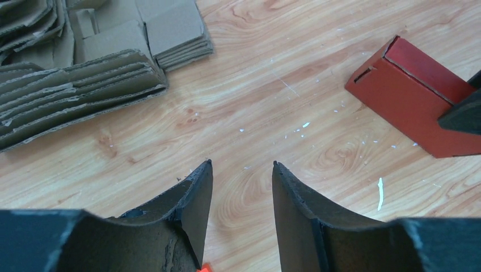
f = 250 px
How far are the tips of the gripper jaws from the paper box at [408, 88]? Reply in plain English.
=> The Euclidean distance from the gripper fingertips to the paper box at [408, 88] is 16.4 cm.
